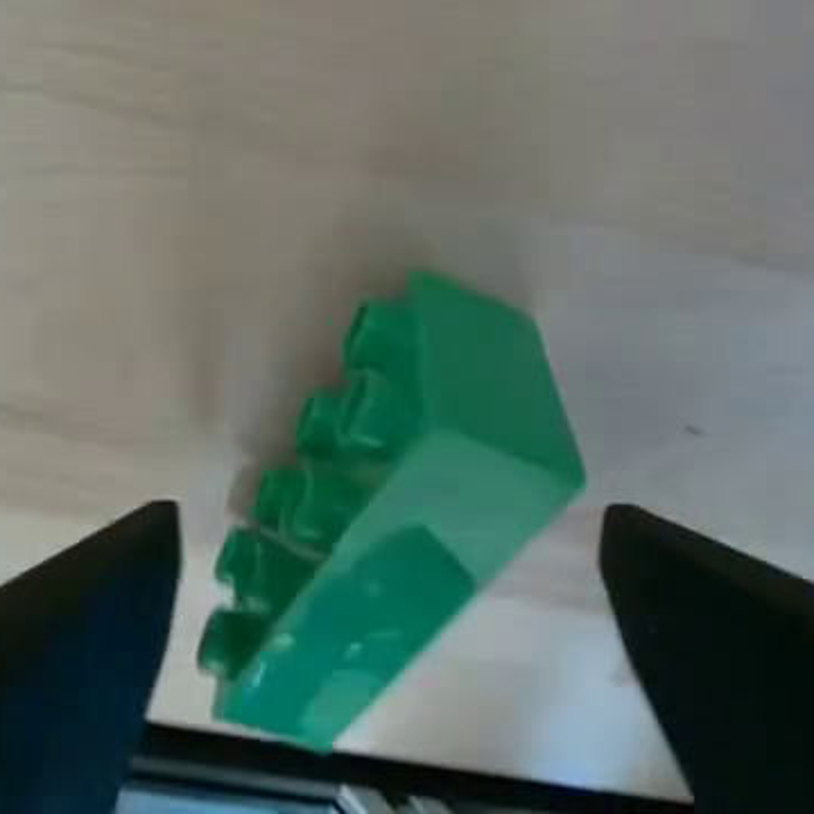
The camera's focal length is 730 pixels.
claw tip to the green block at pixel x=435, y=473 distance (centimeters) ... 3.4
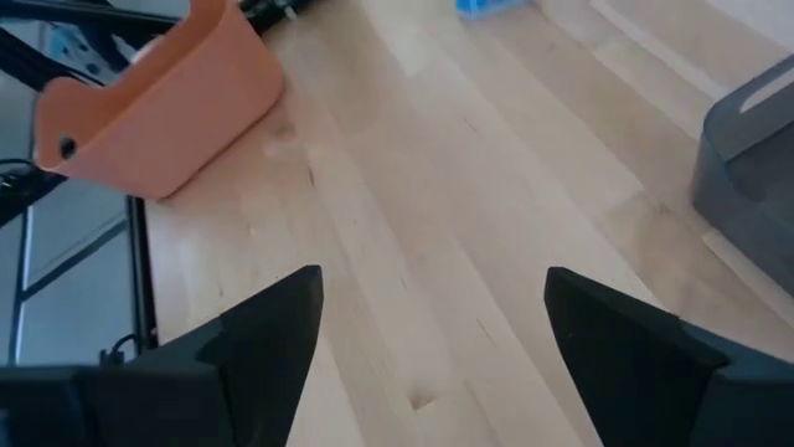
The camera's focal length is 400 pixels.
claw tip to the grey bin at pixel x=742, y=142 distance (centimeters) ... 28.4
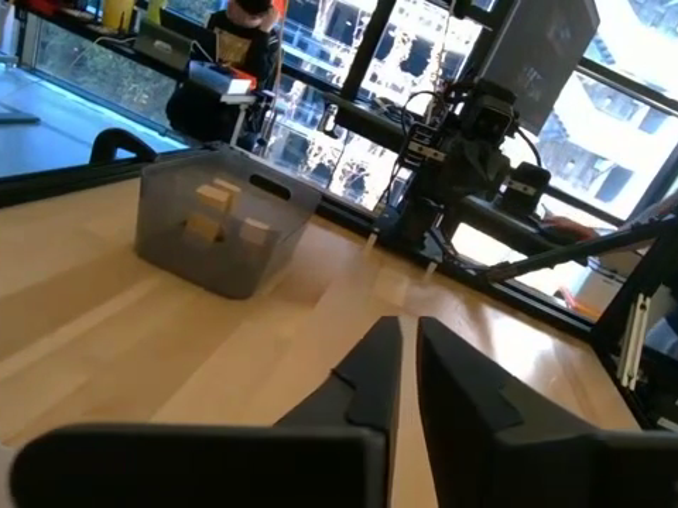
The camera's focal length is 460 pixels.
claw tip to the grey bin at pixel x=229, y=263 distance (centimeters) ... 36.1
